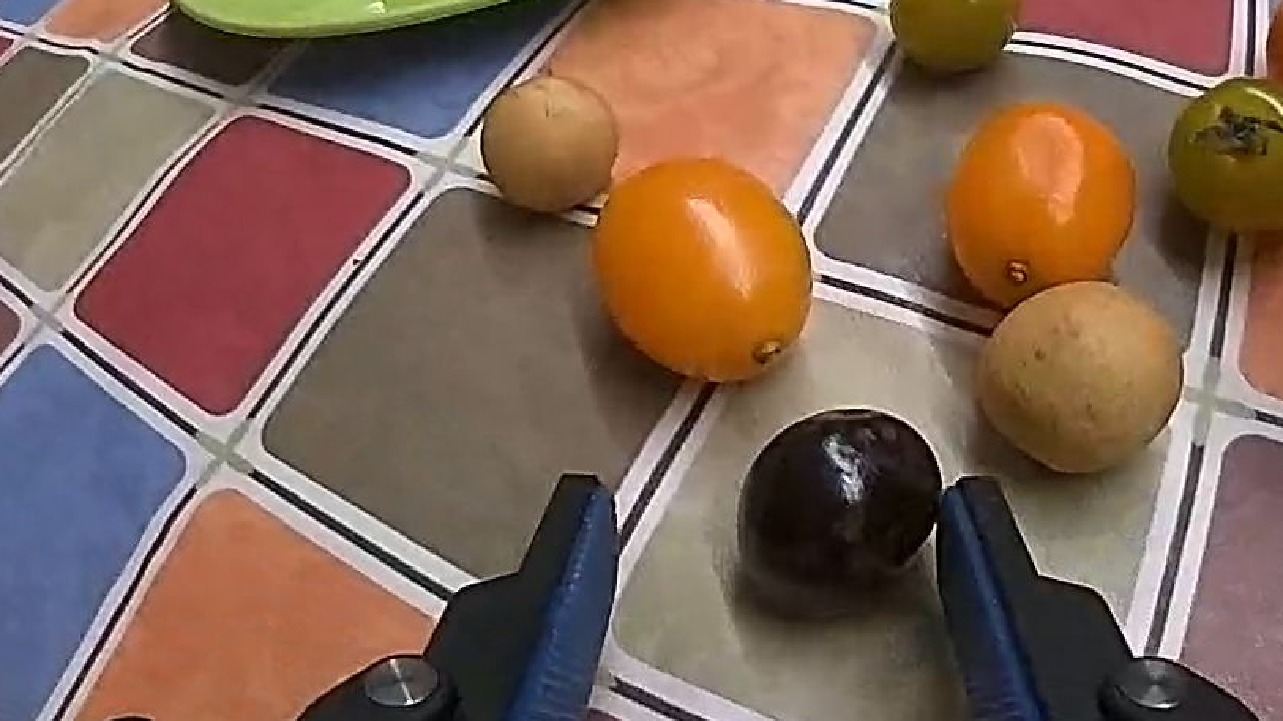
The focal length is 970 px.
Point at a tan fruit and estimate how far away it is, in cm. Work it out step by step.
Location: (1080, 376)
Edges: (1019, 453), (1142, 300)
Apparent span = sqrt((1142 - 1019)**2 + (453 - 300)**2) = 196 px
Actual span ~ 2.7 cm
Distance = focal length * actual span / apparent span = 970 * 2.7 / 196 = 13.4 cm
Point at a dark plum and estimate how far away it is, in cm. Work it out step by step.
Location: (838, 513)
Edges: (839, 409), (839, 614)
Apparent span = 614 - 409 = 205 px
Actual span ~ 2.7 cm
Distance = focal length * actual span / apparent span = 970 * 2.7 / 205 = 12.8 cm
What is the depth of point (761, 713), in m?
0.120
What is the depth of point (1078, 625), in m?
0.087
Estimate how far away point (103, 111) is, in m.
0.230
